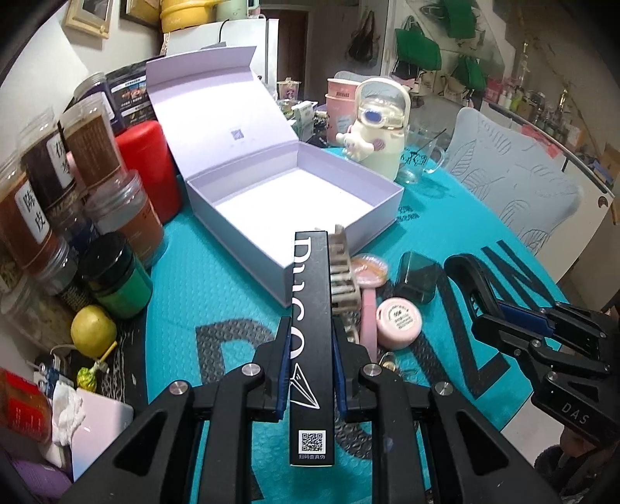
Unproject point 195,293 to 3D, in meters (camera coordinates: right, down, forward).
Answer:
(-0.126, 0.035, 0.242)

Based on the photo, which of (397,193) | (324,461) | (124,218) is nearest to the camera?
(324,461)

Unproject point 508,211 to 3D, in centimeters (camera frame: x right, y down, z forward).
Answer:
(49.3, -12.4, 42.3)

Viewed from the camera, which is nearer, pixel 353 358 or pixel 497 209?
pixel 353 358

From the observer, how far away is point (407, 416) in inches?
2.15

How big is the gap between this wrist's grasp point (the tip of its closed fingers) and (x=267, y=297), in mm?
123

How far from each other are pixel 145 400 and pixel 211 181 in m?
0.30

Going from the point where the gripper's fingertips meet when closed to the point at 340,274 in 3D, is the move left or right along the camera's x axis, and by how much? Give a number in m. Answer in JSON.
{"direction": "right", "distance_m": 0.027}

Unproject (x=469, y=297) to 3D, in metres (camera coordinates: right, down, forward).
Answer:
(0.112, 0.024, 0.137)

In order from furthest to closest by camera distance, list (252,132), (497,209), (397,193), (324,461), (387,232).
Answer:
(497,209), (252,132), (387,232), (397,193), (324,461)

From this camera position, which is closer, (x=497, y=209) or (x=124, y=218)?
(x=124, y=218)

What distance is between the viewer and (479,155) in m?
0.48

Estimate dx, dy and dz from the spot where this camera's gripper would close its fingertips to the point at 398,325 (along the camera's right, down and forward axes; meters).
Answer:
(0.084, 0.024, 0.074)

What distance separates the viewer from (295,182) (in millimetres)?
398

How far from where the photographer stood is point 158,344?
197 mm

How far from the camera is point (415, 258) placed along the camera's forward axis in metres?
0.24

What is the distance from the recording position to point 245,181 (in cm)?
37.0

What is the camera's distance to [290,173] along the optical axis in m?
0.42

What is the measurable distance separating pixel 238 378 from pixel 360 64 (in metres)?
2.77

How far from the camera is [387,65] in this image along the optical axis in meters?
1.39

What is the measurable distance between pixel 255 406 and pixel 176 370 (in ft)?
0.55

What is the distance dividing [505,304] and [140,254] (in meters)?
0.37

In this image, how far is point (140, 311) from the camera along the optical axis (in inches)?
8.65

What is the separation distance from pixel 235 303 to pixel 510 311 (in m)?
0.25

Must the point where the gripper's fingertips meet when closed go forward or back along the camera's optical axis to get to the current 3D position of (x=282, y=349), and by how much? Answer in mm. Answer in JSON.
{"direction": "back", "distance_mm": 39}

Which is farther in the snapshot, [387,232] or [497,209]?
[497,209]

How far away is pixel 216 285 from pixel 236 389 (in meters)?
0.20
